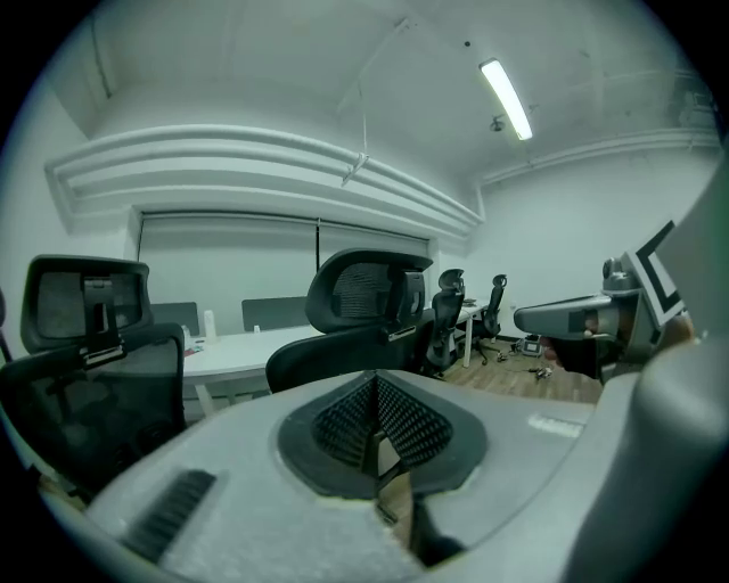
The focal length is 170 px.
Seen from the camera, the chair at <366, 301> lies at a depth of 347 millimeters.
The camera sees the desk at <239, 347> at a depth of 854 millimeters.
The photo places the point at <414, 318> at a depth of 350 millimeters.
